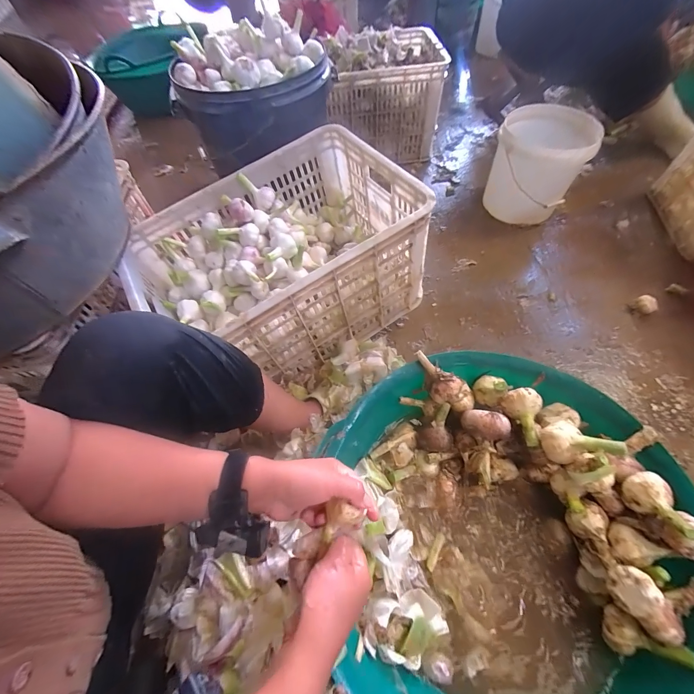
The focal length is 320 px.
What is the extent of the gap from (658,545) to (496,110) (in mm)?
1536

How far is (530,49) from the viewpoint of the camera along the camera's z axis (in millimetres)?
1292

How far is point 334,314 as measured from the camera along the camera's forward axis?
0.634 meters

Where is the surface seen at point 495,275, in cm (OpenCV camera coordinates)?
(41.5, -19.8, 89.4)

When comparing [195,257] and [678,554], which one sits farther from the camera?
[195,257]

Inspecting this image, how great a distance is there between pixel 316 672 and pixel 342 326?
1.714 feet

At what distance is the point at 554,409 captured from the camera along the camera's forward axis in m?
0.554

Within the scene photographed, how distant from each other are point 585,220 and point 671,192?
234 mm

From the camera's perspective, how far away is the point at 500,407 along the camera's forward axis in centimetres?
55.6

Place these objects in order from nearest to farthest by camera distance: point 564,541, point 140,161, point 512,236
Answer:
point 564,541, point 512,236, point 140,161

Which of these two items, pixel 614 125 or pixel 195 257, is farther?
pixel 614 125

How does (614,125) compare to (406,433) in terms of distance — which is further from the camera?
(614,125)

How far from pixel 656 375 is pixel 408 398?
0.608 meters

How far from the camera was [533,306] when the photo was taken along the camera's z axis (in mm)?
831

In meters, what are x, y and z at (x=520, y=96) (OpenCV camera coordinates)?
(0.685, -0.989, 1.263)

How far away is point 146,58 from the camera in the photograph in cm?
132.1

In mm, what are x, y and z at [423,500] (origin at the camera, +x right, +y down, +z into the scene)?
(133, 268, 558)

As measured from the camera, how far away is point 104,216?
20.52 inches

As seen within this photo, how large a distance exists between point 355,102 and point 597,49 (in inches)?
40.10

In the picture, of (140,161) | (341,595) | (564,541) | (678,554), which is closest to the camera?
(341,595)

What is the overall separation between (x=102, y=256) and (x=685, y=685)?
1.012m

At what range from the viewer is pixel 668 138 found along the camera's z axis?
1.040 m

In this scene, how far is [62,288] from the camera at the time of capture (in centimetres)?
48.7
